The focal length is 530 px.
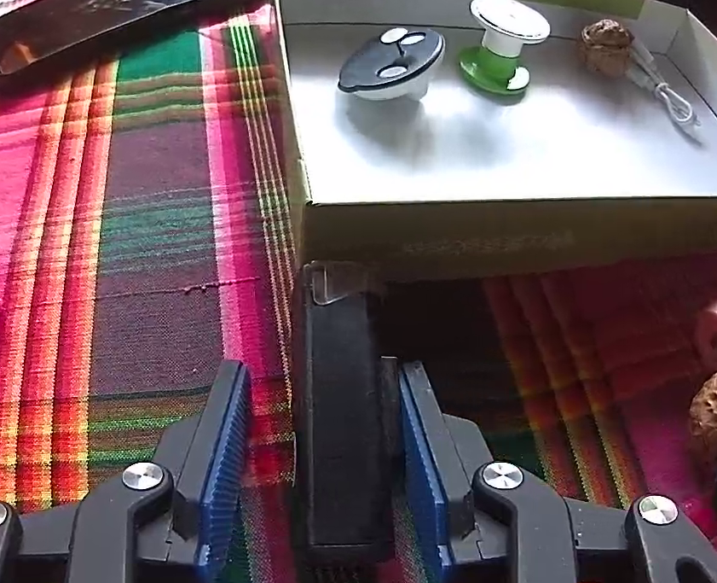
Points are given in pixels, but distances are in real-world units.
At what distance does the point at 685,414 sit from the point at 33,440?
0.614 feet

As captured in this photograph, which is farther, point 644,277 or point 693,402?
point 644,277

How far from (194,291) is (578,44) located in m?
0.214

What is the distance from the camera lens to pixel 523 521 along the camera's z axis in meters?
0.072

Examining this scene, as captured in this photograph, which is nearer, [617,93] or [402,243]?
[402,243]

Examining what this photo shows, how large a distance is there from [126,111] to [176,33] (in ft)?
0.197

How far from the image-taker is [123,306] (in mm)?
138

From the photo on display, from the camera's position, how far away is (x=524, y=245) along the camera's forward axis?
14.3 cm

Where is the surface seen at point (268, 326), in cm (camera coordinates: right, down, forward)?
(-2.4, 1.0, 14.2)

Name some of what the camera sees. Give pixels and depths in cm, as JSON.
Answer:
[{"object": "shallow green cardboard tray", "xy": [557, 243], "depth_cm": 14.5}, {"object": "dark oval lid", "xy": [391, 64], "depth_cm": 18.0}, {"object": "slim black rectangular bar", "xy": [342, 414], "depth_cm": 10.3}]

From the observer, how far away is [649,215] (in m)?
0.142

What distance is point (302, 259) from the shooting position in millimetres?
131

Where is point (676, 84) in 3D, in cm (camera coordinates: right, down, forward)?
(18.5, -11.2, 24.4)

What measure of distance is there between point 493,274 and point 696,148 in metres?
0.155

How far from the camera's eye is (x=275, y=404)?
0.130 metres

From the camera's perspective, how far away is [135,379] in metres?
0.128

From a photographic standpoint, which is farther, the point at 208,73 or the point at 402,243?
the point at 208,73

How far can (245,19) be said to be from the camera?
0.737 ft
